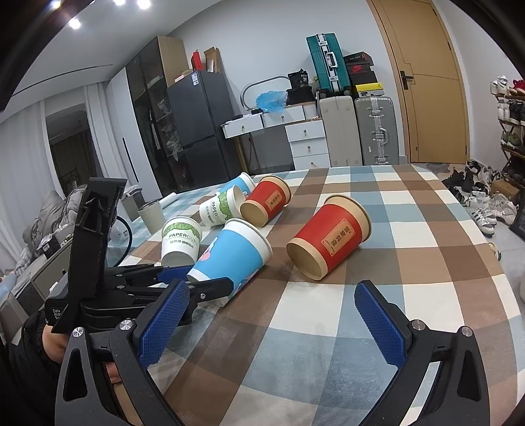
**Compute the depth of the white cup seen at (181, 231) in camera coordinates. Measure in cm.**
29.5

**Tell me how long the red cup seen at (341, 223) is, end to end. Measure in cm.**
10.4

**would the red cup seen at (341, 223) be more than 3 cm across**
yes

**distance from the red cup seen at (341, 223) to the white cup seen at (181, 231)? Measure in cm.**
23.4

